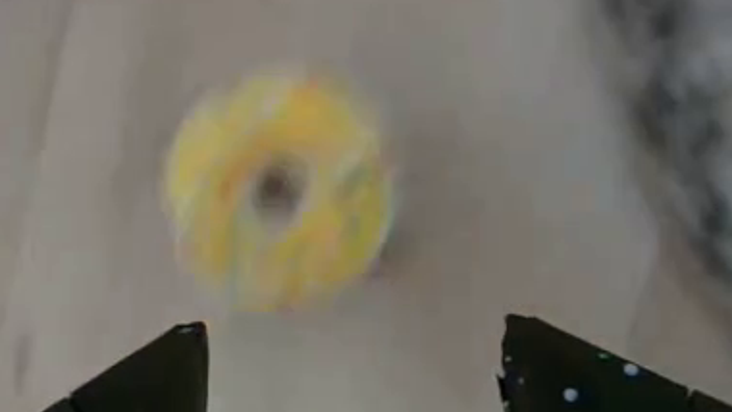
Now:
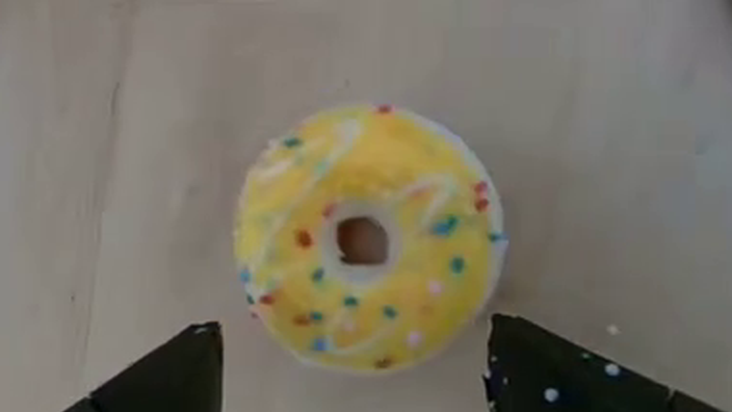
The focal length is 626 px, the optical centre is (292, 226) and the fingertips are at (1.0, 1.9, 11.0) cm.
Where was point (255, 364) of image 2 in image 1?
[175, 301]
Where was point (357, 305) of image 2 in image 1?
[268, 251]
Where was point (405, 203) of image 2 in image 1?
[316, 168]
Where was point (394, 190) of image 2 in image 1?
[307, 156]
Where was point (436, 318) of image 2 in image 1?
[335, 266]
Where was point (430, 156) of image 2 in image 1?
[340, 130]
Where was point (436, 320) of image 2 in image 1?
[335, 267]
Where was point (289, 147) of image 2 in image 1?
[220, 105]
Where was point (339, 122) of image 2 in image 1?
[263, 92]
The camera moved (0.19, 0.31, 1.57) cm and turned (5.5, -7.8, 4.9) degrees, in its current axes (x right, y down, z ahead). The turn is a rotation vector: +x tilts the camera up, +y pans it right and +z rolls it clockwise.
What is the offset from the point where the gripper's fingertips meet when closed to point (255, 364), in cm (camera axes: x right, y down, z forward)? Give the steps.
Match in image 1: (175, 301)
Lens distortion: small, but the parallax is too slight for a reliable depth
Depth by eye: about 13.3 cm
Right of the camera = (x - centre x) * depth / focal length = (255 - 292) * 13.3 / 626 = -0.8 cm
Down from the camera = (y - centre y) * depth / focal length = (364 - 226) * 13.3 / 626 = 2.9 cm
Offset = (right, down, depth) - fingertips = (-0.8, 2.9, 13.3) - (1.0, 1.9, 11.0) = (-1.8, 1.0, 2.3) cm
Would the fingertips close on that exact spot? no
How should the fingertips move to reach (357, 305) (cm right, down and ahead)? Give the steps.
Match in image 1: (268, 251)
Lens distortion: small
Without the rotation = (268, 251) rotated by (-5.5, 7.8, -4.9) degrees = (358, 310)
Parallax in y = 310 - 305 = 5 px, too small to triangulate
Depth by eye: about 10.6 cm
Right of the camera = (x - centre x) * depth / focal length = (357 - 292) * 10.6 / 626 = 1.1 cm
Down from the camera = (y - centre y) * depth / focal length = (305 - 226) * 10.6 / 626 = 1.3 cm
Offset = (right, down, depth) - fingertips = (1.1, 1.3, 10.6) - (1.0, 1.9, 11.0) = (0.1, -0.6, -0.4) cm
Would the fingertips close on that exact spot? yes
